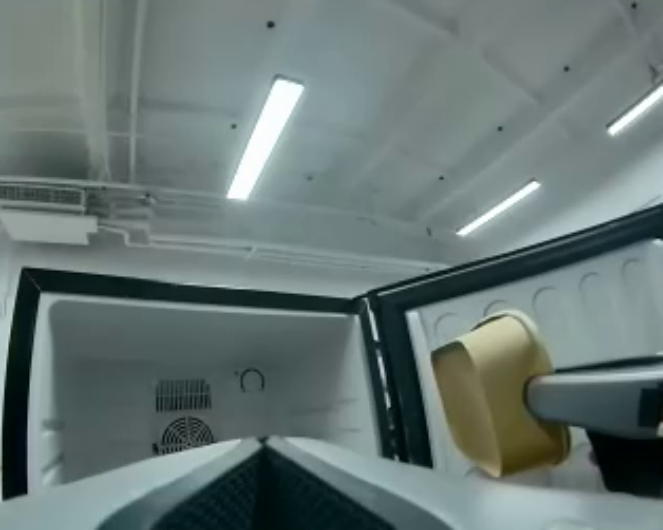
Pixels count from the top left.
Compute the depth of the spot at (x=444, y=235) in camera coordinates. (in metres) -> 4.81 metres
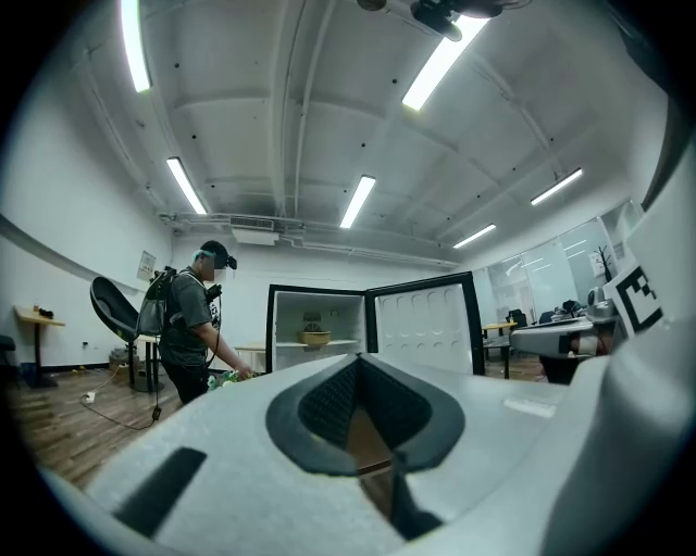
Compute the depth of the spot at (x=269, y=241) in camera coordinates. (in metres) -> 3.30 metres
